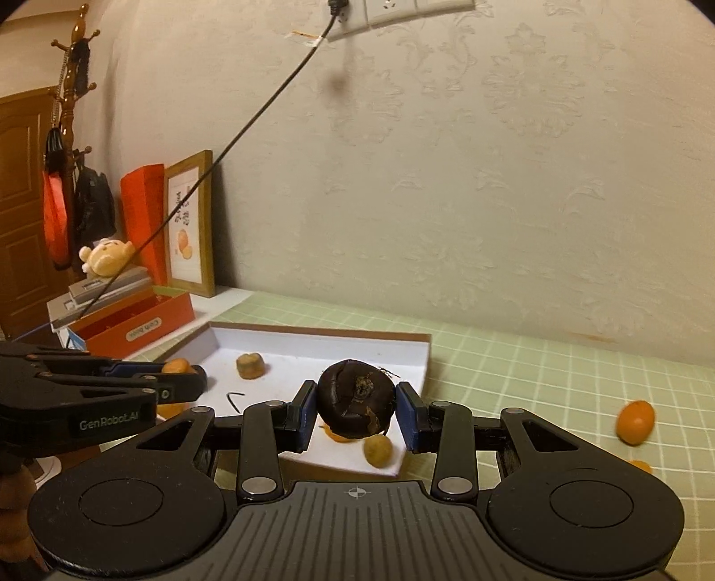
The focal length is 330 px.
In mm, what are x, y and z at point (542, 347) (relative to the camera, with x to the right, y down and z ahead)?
(250, 53, 401)

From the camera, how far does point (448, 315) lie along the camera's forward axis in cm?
52.3

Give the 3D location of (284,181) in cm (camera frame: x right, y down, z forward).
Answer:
(-14.2, -24.6, 60.7)

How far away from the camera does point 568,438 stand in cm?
6.7

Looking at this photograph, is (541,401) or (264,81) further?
(264,81)

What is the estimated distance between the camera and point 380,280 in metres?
0.571

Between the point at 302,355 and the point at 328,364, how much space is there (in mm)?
41

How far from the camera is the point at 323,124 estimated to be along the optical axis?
0.516 meters

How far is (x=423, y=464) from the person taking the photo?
0.854 feet

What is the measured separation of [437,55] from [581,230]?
32.0 centimetres

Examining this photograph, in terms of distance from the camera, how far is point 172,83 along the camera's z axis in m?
0.700

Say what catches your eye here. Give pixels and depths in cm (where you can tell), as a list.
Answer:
- black cable [246,128]
- plush toy [107,257]: 79.0 cm
- dark brown round fruit [356,405]: 12.8 cm

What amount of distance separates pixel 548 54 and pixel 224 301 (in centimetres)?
75.8

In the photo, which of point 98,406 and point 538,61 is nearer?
point 98,406

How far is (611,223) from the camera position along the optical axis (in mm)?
334

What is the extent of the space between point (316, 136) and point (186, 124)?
0.474 meters

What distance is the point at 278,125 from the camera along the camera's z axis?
1.856ft

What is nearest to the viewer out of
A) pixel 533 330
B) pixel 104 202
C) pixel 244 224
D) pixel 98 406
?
pixel 98 406
